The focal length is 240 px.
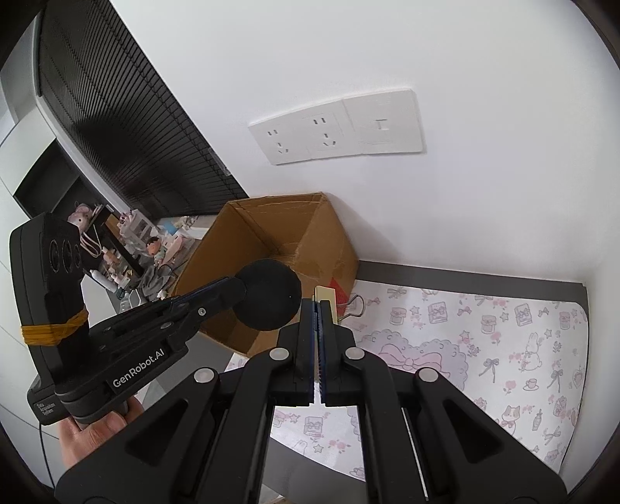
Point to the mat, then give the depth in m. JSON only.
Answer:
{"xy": [484, 349], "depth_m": 0.318}

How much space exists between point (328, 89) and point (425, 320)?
423mm

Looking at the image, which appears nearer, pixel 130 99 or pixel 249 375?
pixel 249 375

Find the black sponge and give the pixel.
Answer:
(269,295)

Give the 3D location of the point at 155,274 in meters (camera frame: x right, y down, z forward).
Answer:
(-0.698, 0.124, 0.908)

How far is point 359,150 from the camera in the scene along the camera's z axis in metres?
0.309

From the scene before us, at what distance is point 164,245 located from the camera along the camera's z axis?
1.083 meters

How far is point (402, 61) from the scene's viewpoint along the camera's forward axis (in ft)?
0.603

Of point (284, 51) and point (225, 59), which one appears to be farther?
point (225, 59)

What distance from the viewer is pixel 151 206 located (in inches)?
42.13

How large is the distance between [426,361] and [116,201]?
6.684 ft

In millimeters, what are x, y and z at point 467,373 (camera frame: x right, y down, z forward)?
(275, 222, 309)

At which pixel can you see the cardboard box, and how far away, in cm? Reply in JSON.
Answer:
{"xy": [333, 248], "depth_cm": 43.5}

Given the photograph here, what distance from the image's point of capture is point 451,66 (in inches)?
6.36

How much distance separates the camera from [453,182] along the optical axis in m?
0.284

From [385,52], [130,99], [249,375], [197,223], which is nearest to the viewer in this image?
[249,375]

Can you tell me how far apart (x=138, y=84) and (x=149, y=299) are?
0.840 meters

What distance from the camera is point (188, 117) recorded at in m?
0.436

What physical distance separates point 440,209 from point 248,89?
345 mm

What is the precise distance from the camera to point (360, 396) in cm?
6.5

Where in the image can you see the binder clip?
(326,297)
